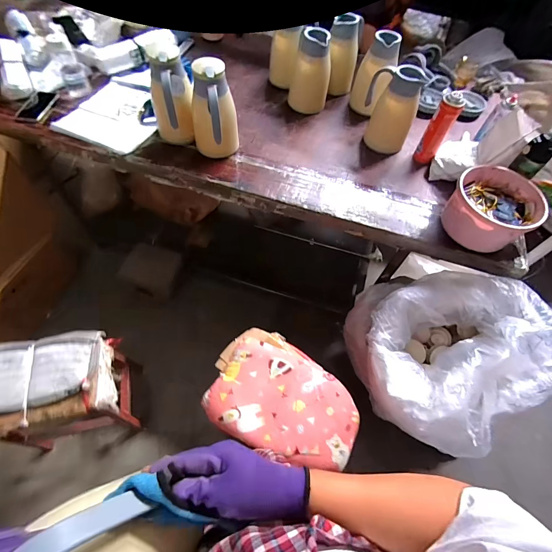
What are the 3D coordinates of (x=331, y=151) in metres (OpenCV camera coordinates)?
(0.197, -0.443, 1.102)

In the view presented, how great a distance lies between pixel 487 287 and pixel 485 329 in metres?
0.125

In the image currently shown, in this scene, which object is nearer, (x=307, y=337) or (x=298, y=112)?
(x=298, y=112)

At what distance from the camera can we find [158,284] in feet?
4.729

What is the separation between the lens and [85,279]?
5.154ft

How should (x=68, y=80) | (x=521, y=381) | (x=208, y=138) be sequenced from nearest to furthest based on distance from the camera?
(x=521, y=381)
(x=208, y=138)
(x=68, y=80)

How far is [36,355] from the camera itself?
870 millimetres

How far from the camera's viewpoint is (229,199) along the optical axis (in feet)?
3.278

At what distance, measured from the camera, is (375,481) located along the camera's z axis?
1.151ft

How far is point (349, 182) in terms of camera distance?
1.016 metres

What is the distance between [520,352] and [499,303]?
14.1 cm

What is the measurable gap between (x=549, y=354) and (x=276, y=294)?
1.073 m

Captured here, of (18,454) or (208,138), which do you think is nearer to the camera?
(208,138)

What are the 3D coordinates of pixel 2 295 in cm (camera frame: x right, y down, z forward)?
(-104.7, 7.4, 118.7)

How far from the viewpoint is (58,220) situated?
1375 millimetres

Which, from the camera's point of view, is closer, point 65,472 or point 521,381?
point 521,381

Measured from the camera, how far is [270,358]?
0.882 metres

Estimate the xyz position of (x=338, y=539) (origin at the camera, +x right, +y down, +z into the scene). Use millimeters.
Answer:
(62, 262, 309)

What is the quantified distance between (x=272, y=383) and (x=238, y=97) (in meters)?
1.099

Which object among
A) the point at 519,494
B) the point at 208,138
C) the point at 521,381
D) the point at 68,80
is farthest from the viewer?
the point at 519,494

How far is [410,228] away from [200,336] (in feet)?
3.360

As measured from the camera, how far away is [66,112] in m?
1.119

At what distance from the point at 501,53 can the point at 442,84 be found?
638mm
